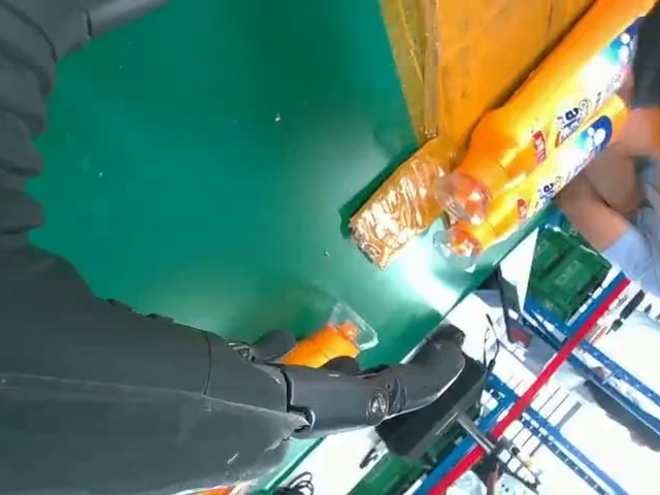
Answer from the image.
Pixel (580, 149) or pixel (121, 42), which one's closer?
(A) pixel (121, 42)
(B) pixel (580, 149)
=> A
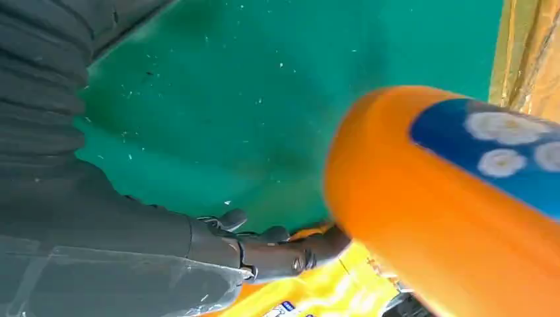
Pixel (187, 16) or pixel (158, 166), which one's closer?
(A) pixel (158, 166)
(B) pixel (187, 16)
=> B
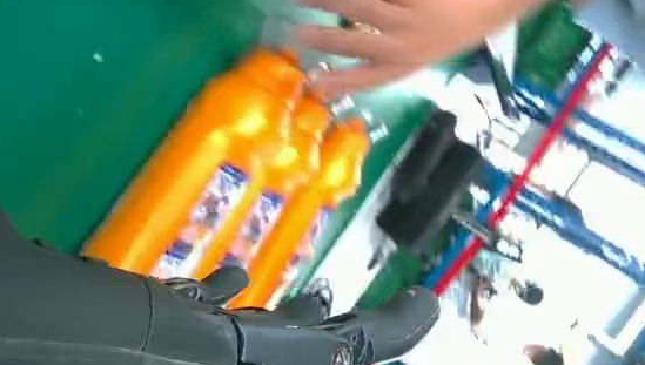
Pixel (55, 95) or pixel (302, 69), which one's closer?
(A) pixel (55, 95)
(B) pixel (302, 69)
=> A
